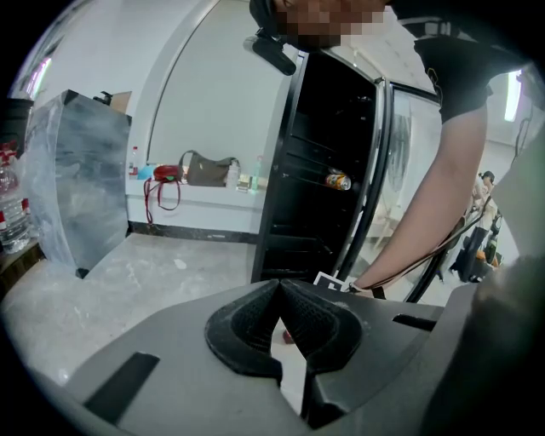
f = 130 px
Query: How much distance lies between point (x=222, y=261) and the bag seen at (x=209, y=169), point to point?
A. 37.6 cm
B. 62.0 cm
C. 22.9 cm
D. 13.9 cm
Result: B
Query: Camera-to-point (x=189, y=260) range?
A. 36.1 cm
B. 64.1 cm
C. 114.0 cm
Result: B
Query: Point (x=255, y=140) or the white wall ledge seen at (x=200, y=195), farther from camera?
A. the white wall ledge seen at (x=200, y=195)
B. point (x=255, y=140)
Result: B
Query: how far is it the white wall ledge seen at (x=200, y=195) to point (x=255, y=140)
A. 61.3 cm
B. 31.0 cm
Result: A
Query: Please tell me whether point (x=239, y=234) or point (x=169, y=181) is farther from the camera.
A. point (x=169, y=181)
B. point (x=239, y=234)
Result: B
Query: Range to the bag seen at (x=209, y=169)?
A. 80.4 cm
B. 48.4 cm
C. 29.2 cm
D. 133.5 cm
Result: A
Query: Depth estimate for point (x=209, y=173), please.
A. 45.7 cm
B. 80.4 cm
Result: B
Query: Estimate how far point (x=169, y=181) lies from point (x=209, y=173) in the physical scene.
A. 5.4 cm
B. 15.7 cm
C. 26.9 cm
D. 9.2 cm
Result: C
